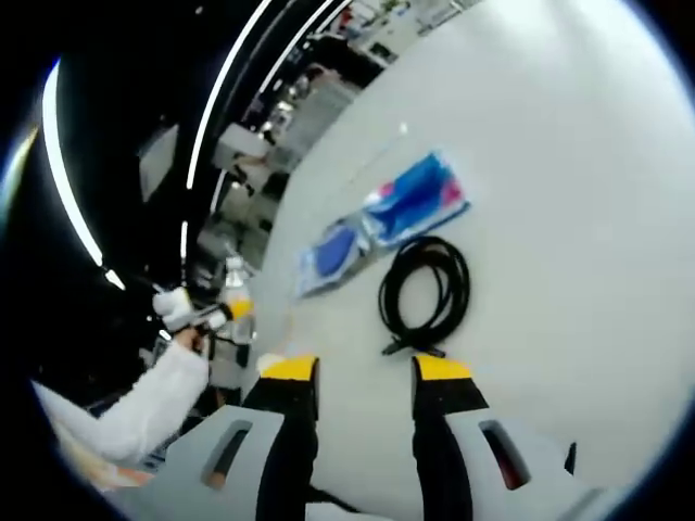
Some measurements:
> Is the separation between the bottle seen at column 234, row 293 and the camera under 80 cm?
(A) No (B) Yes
B
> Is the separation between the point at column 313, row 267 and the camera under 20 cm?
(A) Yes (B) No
B
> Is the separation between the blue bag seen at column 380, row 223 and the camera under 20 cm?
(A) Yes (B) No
B
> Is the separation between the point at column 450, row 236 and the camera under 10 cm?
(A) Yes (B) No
B
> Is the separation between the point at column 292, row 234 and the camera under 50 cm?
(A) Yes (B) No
B
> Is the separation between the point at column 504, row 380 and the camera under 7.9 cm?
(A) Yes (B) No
B
